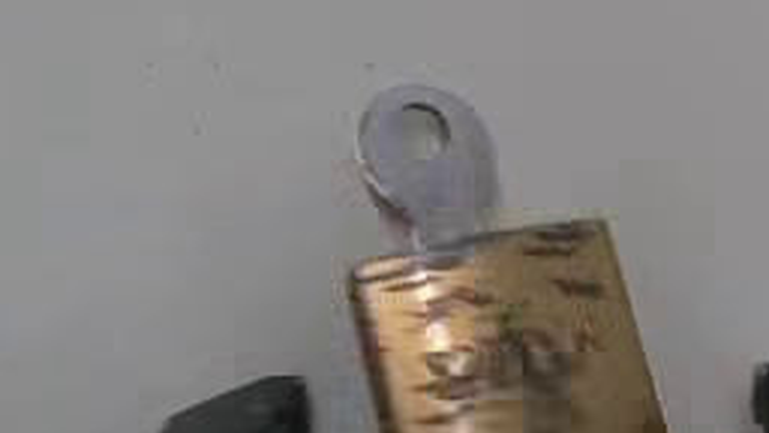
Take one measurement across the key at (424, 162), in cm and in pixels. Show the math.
Real size: about 1.3 cm
Edge pixels: (367, 182), (489, 141)
Size in the image = sqrt((489 - 367)^2 + (182 - 141)^2) = 129 px
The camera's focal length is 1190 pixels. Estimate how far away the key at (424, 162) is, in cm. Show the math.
Distance = focal length * real size / size in the image = 1190 * 1.3 / 129 = 12.0 cm
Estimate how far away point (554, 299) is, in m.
0.10
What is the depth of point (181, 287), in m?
0.11
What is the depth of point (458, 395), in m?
0.10
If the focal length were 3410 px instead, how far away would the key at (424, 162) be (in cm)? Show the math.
Distance = focal length * real size / size in the image = 3410 * 1.3 / 129 = 34.4 cm
